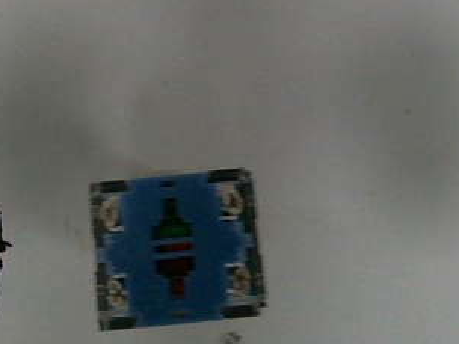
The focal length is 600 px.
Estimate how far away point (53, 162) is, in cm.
20.1
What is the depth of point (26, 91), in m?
0.207
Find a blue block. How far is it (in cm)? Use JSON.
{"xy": [175, 236], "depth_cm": 12.5}
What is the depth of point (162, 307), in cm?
12.1
